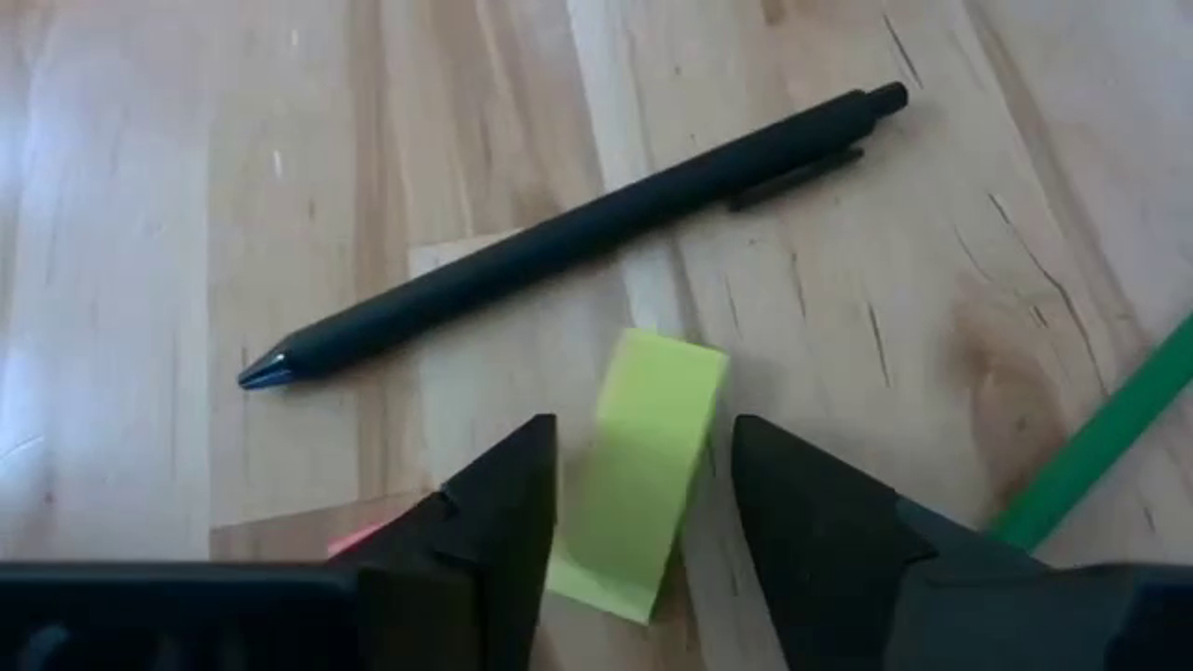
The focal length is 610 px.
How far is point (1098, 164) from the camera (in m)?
0.124
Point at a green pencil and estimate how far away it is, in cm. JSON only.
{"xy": [1100, 444], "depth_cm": 10.6}
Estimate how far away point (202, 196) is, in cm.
13.6
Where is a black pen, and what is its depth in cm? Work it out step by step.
Pixel: (802, 148)
Opposite edges: (240, 385), (906, 103)
Span in pixels = √((906 − 240)² + (385 − 103)²) = 723 px
Physical span ≈ 14.6 cm
Depth = focal length × physical span / span in pixels = 610 × 14.6 / 723 = 12.3 cm
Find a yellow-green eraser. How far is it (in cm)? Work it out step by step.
Pixel: (623, 511)
Opposite edges: (590, 605), (676, 341)
Span in pixels = √((676 − 590)² + (605 − 341)²) = 278 px
Physical span ≈ 4.5 cm
Depth = focal length × physical span / span in pixels = 610 × 4.5 / 278 = 9.9 cm
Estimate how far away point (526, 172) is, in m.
0.132
